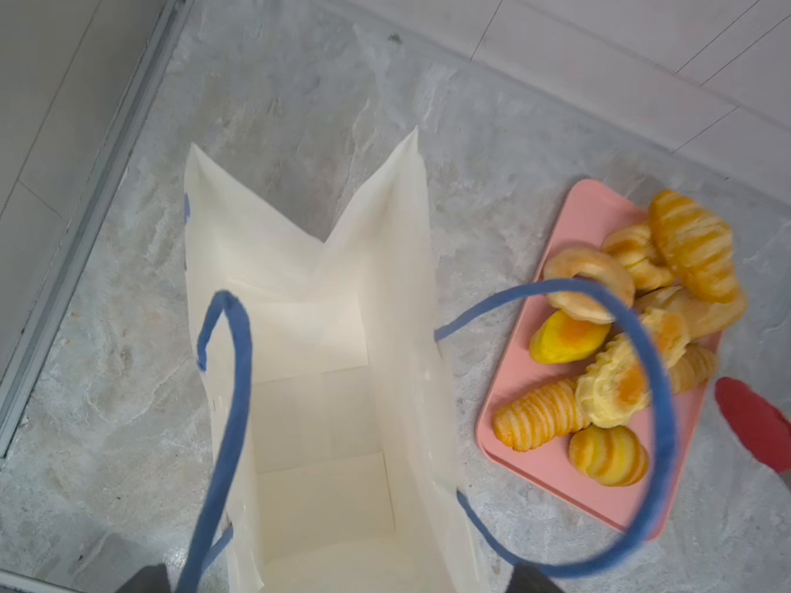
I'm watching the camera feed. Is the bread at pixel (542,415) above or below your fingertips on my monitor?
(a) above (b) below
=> a
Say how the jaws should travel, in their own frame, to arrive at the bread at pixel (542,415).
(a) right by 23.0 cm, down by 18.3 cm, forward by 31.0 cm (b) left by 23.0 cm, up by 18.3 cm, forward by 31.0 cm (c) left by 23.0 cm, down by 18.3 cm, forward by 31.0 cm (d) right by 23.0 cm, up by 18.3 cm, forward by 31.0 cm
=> a
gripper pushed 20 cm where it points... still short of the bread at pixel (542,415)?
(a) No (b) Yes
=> b
